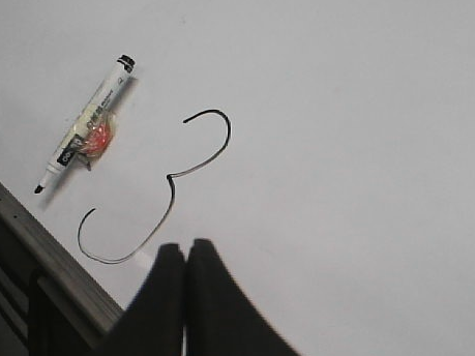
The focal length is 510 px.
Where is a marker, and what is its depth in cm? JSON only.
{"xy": [118, 80], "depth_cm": 43.1}
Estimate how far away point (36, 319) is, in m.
0.440
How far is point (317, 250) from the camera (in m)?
0.295
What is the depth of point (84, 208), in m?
0.406
